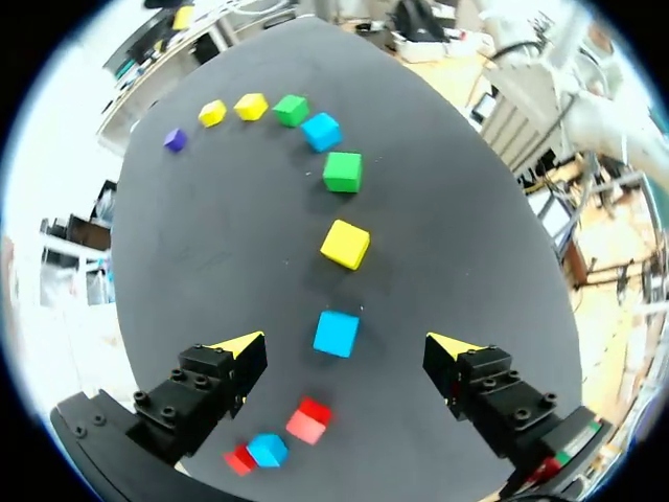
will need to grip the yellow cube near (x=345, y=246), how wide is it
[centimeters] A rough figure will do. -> 3cm
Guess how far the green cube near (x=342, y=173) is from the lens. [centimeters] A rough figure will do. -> 19cm
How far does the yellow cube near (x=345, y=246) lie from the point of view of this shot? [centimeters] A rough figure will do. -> 18cm
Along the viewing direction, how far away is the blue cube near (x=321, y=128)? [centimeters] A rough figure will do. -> 21cm
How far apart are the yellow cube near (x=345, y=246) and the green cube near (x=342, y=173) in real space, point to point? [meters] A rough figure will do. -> 0.07m
